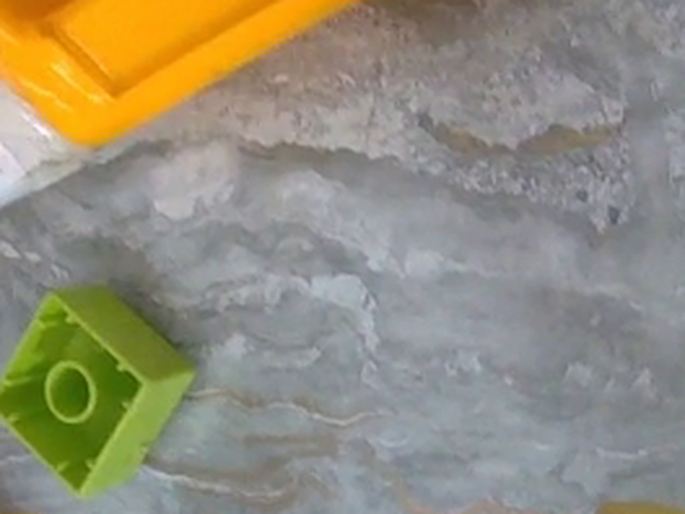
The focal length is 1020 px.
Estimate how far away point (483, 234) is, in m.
0.199
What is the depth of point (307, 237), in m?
0.215
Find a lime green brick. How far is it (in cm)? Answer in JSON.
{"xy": [94, 382], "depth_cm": 21.2}
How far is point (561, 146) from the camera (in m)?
0.193
